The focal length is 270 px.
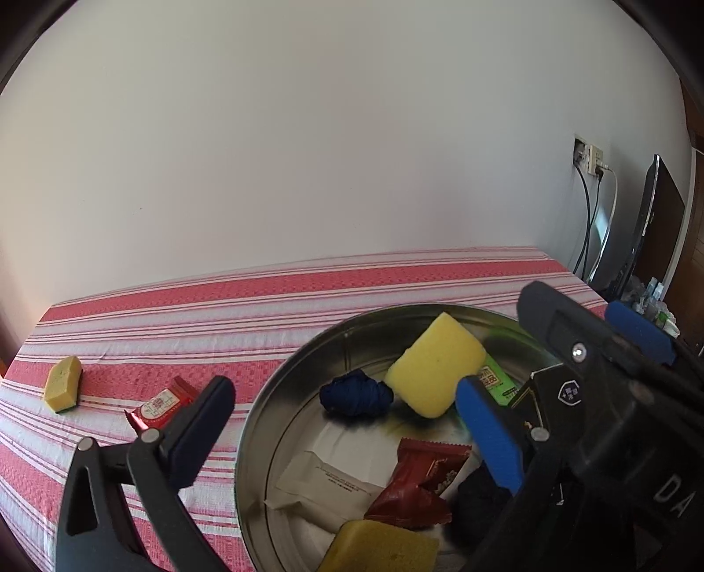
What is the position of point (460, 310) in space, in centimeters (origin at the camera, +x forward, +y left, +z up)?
(22.3, -10.3, -0.7)

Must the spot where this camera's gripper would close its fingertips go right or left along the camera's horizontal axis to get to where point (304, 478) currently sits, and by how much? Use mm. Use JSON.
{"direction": "left", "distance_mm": 25}

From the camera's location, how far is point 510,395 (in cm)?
17.8

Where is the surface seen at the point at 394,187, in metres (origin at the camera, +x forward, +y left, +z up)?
(0.390, -0.078, 0.181)

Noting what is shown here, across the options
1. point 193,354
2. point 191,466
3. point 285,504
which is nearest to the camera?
point 191,466

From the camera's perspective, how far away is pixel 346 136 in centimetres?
33.1

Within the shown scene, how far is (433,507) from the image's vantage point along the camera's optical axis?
0.118m

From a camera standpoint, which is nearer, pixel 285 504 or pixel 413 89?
pixel 285 504

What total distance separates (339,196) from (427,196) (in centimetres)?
14.8

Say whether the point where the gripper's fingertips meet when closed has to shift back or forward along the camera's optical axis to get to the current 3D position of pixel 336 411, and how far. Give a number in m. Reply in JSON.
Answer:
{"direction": "forward", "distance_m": 0.062}

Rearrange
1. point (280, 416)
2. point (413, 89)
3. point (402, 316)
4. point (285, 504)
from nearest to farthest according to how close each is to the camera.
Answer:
1. point (285, 504)
2. point (280, 416)
3. point (402, 316)
4. point (413, 89)

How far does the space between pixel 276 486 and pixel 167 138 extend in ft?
1.401

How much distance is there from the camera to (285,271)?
40.7 cm

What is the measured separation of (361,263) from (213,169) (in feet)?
0.891

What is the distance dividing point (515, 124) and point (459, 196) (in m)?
0.202

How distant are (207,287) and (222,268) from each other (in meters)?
0.051

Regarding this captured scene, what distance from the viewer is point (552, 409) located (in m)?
0.114

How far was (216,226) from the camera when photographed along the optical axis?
1.204 feet

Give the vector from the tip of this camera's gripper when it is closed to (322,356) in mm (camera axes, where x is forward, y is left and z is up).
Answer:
(69, 16, -6)

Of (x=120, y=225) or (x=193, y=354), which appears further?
(x=120, y=225)

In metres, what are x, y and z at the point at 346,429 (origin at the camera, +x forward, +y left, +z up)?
(0.193, -0.001, -0.098)

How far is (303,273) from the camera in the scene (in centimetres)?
40.2

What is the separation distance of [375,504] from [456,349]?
12.2 centimetres

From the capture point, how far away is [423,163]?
374mm

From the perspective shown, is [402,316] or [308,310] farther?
[308,310]

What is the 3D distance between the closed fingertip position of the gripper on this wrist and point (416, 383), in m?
0.077

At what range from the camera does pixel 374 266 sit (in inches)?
16.54
